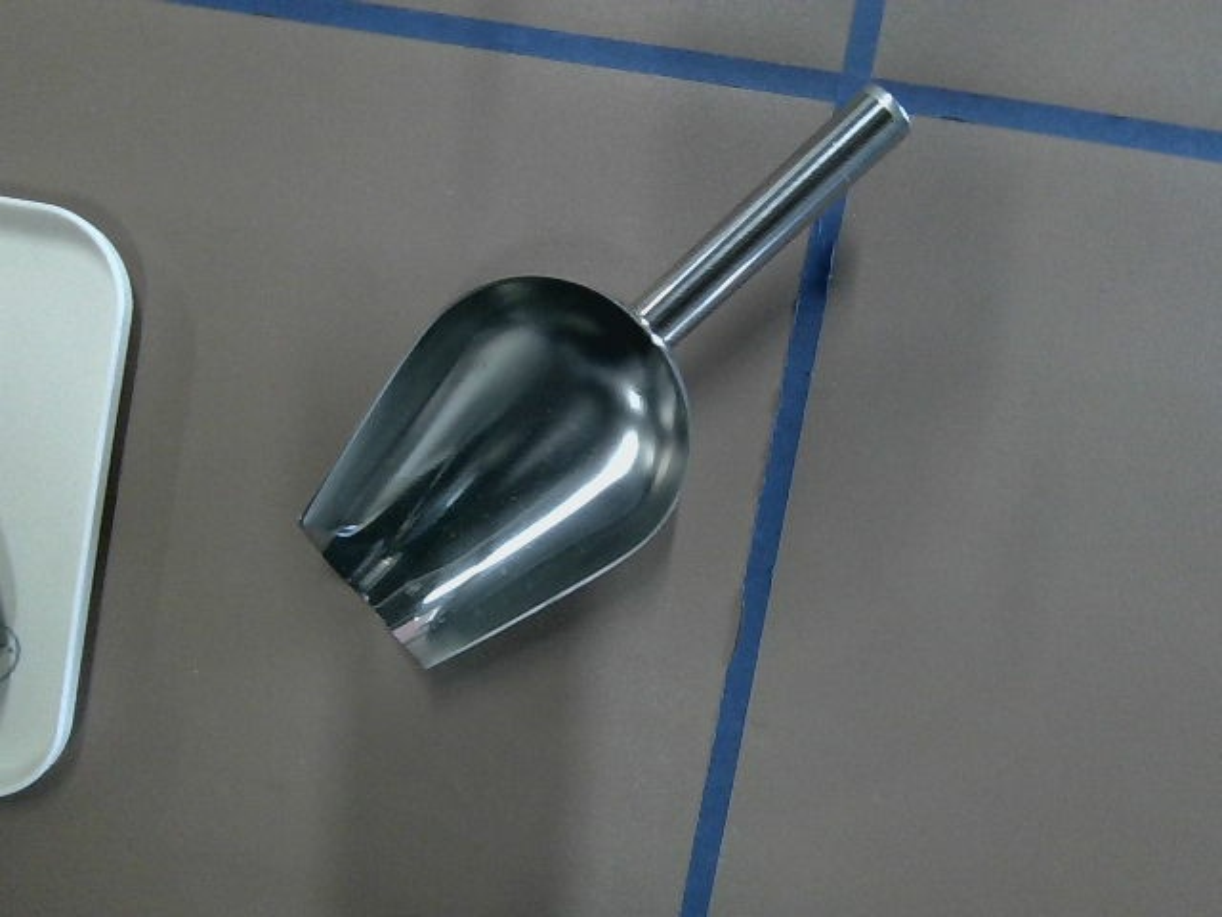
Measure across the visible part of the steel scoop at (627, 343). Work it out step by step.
True span: about 21.8 cm
Endpoints: (369, 602), (881, 90)
Span in pixels = sqrt((881 - 369)^2 + (602 - 90)^2) = 724 px
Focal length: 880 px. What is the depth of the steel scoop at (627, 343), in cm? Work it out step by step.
Distance = focal length * true span / span in pixels = 880 * 21.8 / 724 = 26.5 cm
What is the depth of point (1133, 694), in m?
0.29
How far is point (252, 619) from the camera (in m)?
0.31
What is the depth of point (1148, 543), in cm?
29.1
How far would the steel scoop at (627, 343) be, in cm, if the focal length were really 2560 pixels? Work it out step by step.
Distance = focal length * true span / span in pixels = 2560 * 21.8 / 724 = 77.1 cm
